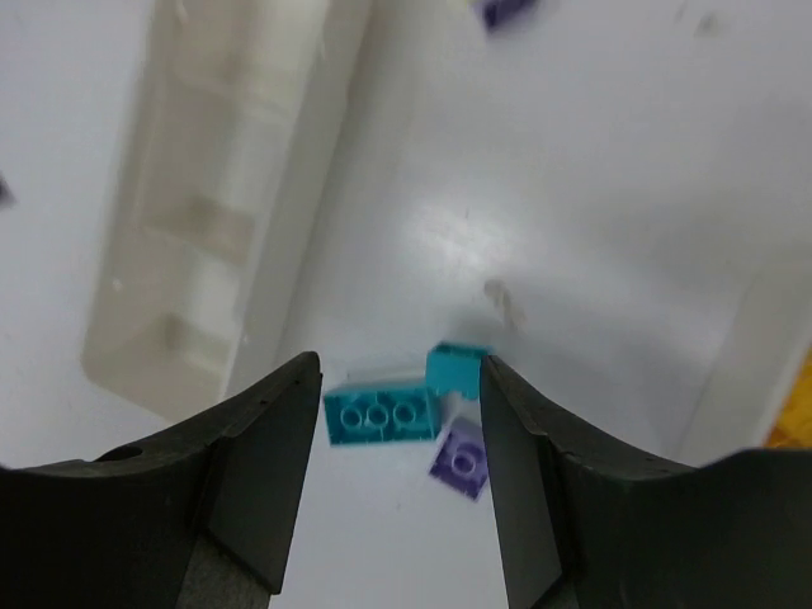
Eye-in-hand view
- If the narrow tray located at [209, 241] were pushed sideways toward the image's nearest edge, would it go right or left?
1. right
2. left
- 2
- Which side should I shove the narrow tray located at [209, 241] from, right or left, so it slides out of the frame across the more distant side edge?
1. right
2. left
- 2
